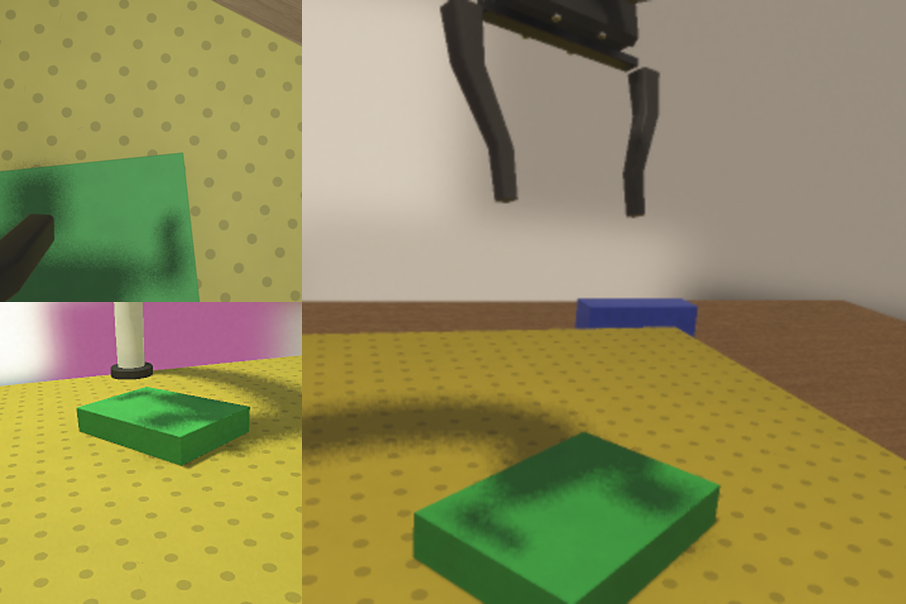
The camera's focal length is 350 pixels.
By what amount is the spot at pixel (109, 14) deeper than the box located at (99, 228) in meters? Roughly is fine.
0.05
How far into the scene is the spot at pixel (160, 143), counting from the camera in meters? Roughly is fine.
0.36
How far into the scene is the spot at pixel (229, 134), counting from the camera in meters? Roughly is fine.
0.37
